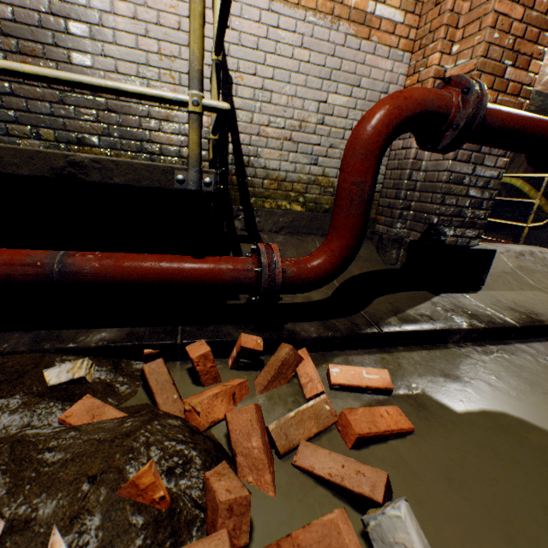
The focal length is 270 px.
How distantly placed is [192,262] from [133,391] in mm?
659

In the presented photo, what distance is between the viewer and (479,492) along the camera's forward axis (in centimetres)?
98

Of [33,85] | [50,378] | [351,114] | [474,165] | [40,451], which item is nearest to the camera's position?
[40,451]

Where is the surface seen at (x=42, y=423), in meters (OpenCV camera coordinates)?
(-0.86, 0.55, 1.01)

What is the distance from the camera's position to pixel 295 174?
2.76 metres

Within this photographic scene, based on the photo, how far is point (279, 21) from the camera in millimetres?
2287

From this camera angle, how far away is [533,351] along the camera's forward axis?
6.63 feet

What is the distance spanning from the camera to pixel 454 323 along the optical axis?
6.68 feet

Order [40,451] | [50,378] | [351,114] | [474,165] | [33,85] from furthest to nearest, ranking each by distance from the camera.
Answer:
[351,114], [474,165], [33,85], [50,378], [40,451]

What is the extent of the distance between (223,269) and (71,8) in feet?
7.42

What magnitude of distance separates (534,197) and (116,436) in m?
19.2

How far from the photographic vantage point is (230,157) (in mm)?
2557

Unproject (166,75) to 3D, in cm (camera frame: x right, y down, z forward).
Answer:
(-87, -161, 223)

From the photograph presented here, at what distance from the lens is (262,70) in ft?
7.81

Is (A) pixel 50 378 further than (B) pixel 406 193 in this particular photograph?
No

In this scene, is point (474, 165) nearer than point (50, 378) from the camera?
No

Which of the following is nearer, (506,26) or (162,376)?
(162,376)

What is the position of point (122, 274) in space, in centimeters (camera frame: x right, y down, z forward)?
(-73, 0, 133)

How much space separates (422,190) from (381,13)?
63.3 inches

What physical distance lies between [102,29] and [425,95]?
232 cm

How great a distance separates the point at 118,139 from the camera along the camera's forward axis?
2.29 metres

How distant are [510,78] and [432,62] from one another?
0.63m

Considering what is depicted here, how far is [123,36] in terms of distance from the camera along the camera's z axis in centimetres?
208
